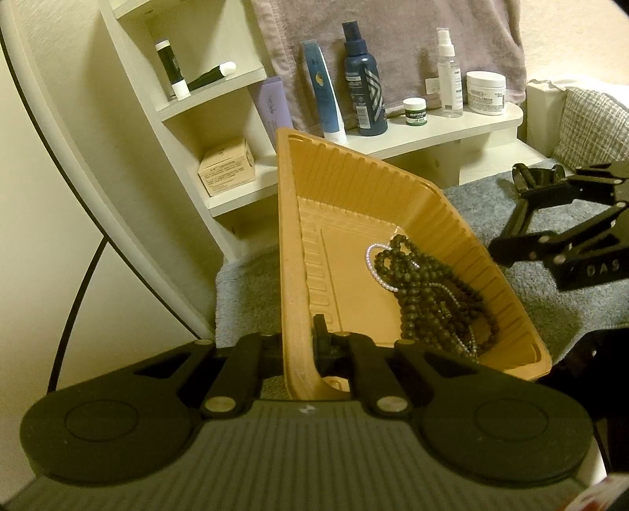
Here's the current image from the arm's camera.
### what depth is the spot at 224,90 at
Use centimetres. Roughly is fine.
25 cm

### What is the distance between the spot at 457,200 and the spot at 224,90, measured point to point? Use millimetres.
326 mm

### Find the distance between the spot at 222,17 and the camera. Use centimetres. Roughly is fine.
26 cm

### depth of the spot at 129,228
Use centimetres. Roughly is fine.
40 cm

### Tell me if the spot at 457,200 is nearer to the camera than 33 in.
yes

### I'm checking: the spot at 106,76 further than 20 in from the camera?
no

